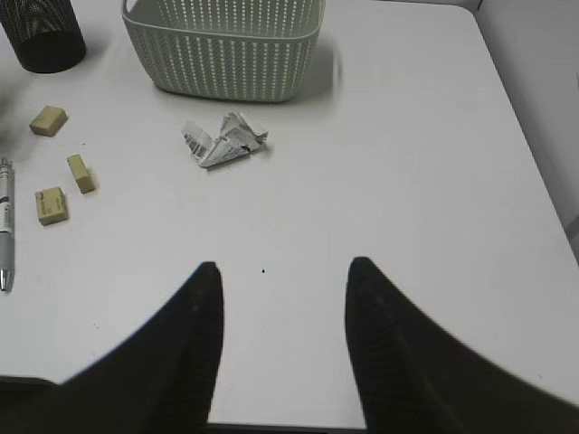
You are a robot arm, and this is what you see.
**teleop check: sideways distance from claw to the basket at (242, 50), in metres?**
left: 0.038

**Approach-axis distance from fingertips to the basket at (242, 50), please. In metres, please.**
0.362

